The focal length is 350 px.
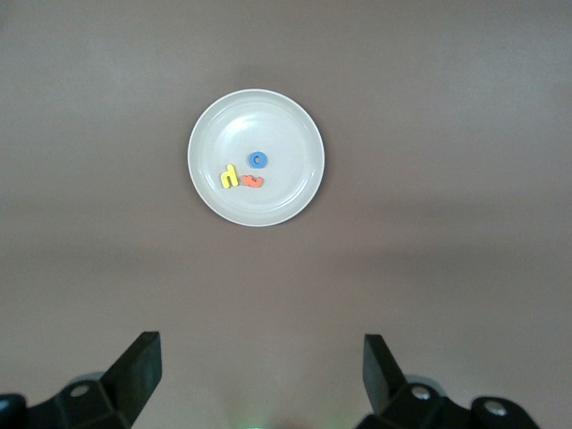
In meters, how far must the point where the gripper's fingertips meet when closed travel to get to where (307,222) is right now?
0.389

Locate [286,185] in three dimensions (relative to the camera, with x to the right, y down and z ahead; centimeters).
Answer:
(-0.3, -4.7, 53.1)

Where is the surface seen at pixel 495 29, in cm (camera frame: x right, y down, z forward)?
(28.8, -26.0, 47.6)

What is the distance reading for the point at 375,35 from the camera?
48.0 cm

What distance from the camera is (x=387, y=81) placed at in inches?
19.48

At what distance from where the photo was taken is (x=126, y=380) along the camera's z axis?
0.385ft

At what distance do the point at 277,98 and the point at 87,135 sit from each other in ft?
0.966

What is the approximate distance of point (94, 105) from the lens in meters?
0.508

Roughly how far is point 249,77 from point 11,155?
0.387 metres

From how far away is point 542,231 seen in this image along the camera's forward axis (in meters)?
0.545

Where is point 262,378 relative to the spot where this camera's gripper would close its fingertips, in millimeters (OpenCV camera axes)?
(-36, 232, 454)

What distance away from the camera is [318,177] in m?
0.509

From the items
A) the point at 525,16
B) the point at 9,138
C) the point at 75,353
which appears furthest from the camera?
the point at 75,353

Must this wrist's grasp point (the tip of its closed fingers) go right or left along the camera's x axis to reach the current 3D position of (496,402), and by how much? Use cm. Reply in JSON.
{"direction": "right", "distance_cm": 7.0}

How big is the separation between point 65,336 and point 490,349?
0.743m

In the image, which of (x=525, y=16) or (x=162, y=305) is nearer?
(x=525, y=16)

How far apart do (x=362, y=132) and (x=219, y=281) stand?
32.9 cm

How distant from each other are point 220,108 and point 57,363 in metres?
0.541

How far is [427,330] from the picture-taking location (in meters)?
0.588

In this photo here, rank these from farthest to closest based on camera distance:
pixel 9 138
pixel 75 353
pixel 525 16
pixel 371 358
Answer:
pixel 75 353
pixel 9 138
pixel 525 16
pixel 371 358

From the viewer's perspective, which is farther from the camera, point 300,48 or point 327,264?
point 327,264

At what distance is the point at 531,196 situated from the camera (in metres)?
0.532

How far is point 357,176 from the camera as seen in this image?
529mm

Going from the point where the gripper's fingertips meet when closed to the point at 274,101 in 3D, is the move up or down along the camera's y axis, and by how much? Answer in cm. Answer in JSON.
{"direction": "up", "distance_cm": 22.2}

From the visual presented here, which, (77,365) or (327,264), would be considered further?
(77,365)

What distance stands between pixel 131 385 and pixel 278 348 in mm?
511

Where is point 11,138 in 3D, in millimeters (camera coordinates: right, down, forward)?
(-421, -118, 521)
